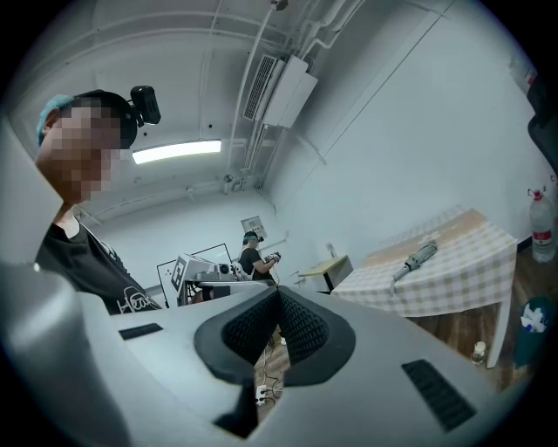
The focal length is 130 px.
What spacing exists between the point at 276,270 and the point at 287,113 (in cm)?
291.0

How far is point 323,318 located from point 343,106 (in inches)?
84.12

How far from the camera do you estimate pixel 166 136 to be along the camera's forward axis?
1522mm

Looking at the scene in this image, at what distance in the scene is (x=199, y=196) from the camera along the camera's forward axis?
9.123ft

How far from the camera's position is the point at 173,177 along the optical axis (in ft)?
7.247

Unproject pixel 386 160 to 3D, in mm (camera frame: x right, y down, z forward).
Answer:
(1181, -675, 1127)

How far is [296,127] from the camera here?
2.038 m

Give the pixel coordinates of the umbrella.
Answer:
[418, 257]

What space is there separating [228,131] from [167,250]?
99.87 inches

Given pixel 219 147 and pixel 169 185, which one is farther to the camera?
pixel 169 185

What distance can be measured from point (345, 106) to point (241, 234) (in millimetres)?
2884

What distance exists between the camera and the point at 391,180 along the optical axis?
3.756ft

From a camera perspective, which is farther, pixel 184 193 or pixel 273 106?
pixel 184 193

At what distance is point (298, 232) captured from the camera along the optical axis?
278.2 centimetres

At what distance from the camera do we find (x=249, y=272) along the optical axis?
64.41 inches

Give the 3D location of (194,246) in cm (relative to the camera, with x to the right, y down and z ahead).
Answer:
(-166.7, 49.3, 234.2)

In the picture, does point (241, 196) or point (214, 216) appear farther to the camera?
point (241, 196)

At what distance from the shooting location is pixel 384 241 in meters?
1.258
